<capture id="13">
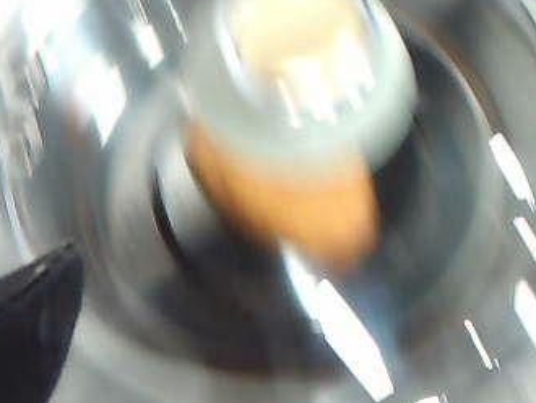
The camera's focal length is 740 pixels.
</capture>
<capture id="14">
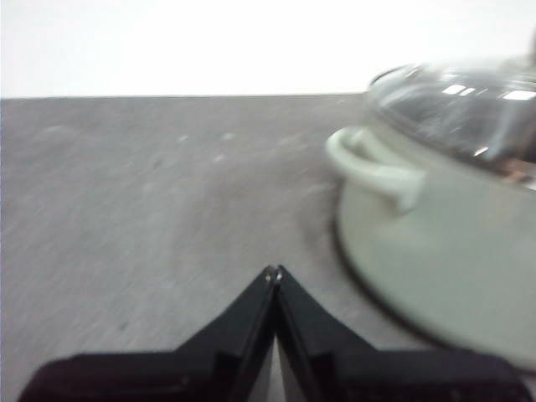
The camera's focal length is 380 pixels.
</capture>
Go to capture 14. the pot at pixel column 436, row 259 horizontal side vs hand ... Right.
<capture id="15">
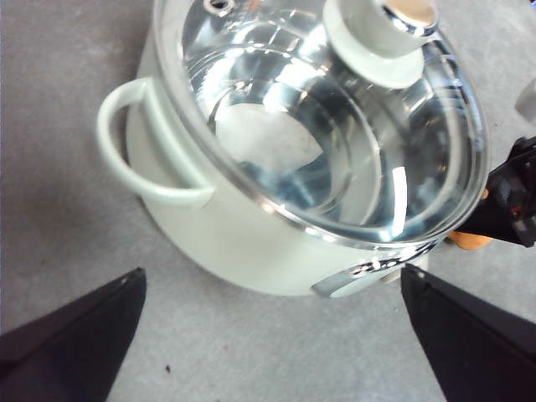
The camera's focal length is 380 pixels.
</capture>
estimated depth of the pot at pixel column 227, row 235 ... 22 centimeters.
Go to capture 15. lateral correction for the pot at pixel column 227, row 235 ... Left.
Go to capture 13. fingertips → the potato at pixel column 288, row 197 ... 15 centimeters.
